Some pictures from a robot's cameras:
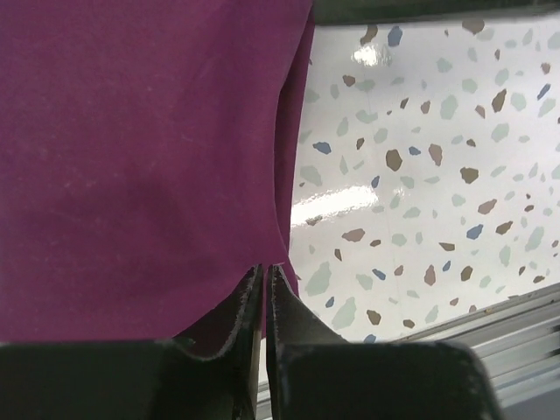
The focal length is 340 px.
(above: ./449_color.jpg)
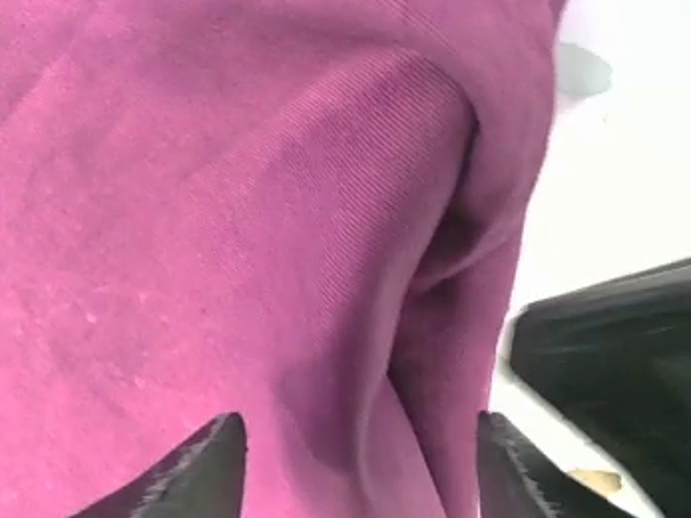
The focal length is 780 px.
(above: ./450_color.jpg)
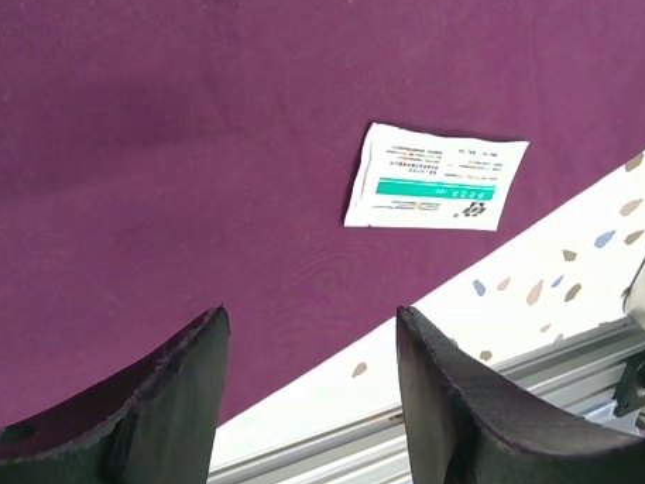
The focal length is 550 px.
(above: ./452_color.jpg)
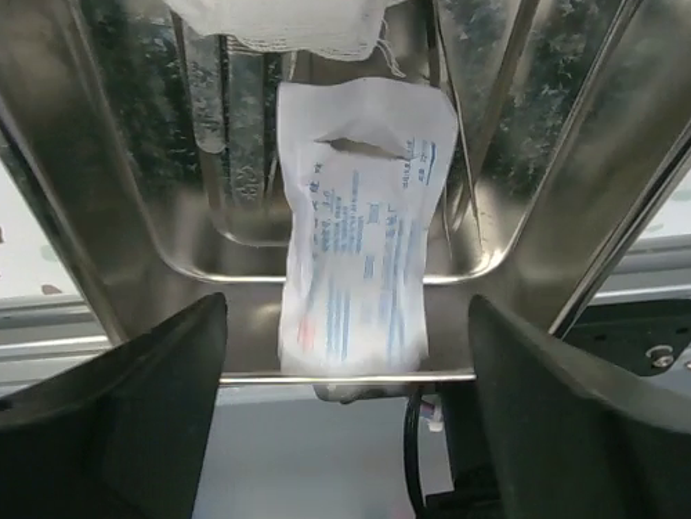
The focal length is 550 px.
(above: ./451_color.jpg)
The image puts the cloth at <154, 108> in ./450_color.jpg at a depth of 154 millimeters.
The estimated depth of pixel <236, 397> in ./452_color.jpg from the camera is 272 millimeters.
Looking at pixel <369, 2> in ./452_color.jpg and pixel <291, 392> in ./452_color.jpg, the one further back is pixel <291, 392> in ./452_color.jpg.
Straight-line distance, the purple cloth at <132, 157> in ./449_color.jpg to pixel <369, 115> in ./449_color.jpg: 187 millimeters.
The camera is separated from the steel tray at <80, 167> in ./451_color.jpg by 147 millimeters.
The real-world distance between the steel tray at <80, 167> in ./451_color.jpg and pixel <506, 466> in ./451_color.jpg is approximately 131 millimeters.
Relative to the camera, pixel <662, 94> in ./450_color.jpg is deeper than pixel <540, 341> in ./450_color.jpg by 70 millimeters.
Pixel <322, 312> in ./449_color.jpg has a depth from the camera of 314 millimeters.
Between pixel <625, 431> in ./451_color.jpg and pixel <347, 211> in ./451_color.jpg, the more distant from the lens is pixel <347, 211> in ./451_color.jpg.
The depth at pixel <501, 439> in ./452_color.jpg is 64 millimeters.
